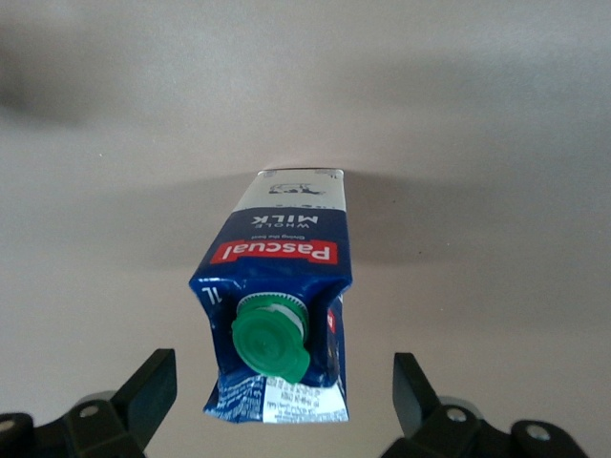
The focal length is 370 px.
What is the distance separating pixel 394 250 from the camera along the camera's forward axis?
351 millimetres

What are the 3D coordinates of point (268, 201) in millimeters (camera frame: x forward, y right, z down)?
(232, -25, -20)

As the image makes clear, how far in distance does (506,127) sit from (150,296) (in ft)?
1.217

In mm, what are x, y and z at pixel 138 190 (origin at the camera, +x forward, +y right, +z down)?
(339, -156, -39)

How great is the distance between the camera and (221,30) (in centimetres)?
28.4

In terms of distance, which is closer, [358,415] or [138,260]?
[138,260]

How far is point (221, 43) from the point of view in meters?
0.288

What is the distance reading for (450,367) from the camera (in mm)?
404

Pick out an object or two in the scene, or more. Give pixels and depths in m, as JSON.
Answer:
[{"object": "milk", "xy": [280, 315], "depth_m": 0.142}]

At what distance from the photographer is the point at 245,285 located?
152 millimetres

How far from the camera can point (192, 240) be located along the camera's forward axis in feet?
1.170

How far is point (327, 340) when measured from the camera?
155 mm

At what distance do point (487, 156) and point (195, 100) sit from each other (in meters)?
0.250

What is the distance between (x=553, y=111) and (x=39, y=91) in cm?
42.4

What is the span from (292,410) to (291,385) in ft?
0.042

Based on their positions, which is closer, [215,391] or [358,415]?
[215,391]

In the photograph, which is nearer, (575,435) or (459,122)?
(459,122)

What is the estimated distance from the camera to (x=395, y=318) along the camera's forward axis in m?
0.381
